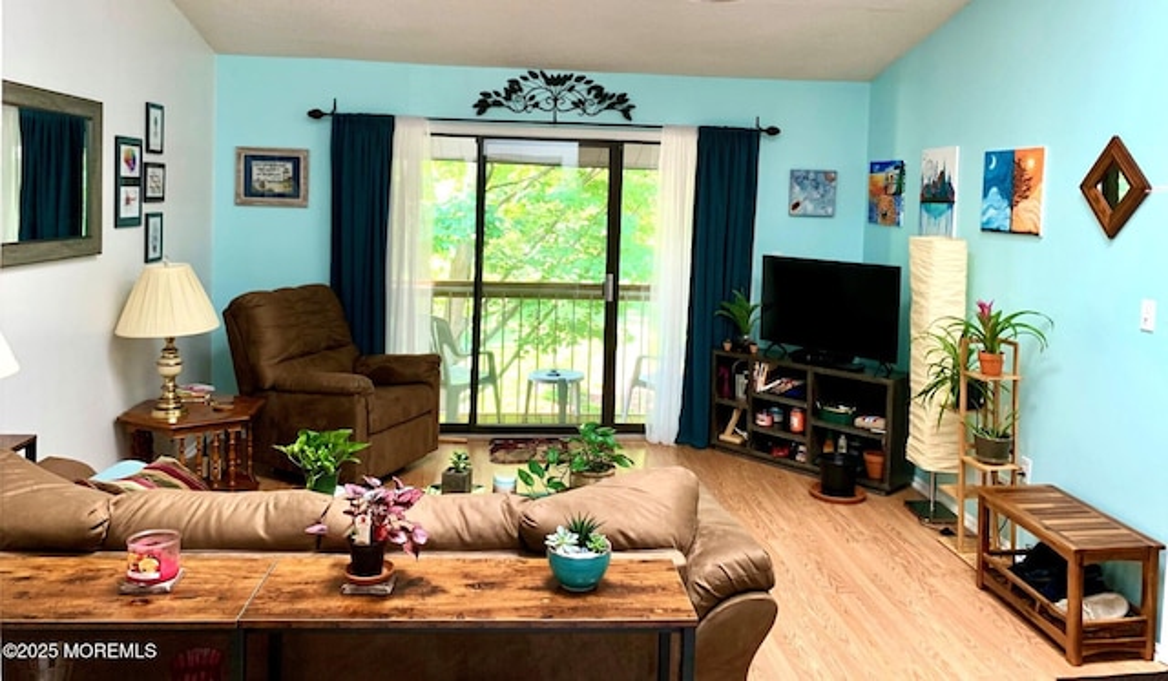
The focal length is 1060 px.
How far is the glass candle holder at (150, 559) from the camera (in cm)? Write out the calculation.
Endpoints: (152, 529), (152, 584)
True size ≈ 11.4 cm
Size in pixels = 584 - 529 = 55 px
Distance from the camera = focal length × true size / size in pixels = 1060 × 11.4 / 55 = 219.7 cm
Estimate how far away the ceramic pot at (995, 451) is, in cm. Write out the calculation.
Endpoints: (973, 448), (1012, 448)
True size ≈ 16.4 cm
Size in pixels = 1012 - 973 = 39 px
Distance from the camera = focal length × true size / size in pixels = 1060 × 16.4 / 39 = 445.7 cm
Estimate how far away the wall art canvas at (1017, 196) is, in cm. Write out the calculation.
Endpoints: (1013, 148), (1014, 234)
True size ≈ 37.9 cm
Size in pixels = √((1014 - 1013)² + (234 - 148)²) = 86 px
Distance from the camera = focal length × true size / size in pixels = 1060 × 37.9 / 86 = 467.1 cm
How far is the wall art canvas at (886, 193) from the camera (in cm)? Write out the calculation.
Endpoints: (887, 160), (887, 226)
True size ≈ 39.7 cm
Size in pixels = 226 - 160 = 66 px
Distance from the camera = focal length × true size / size in pixels = 1060 × 39.7 / 66 = 637.6 cm
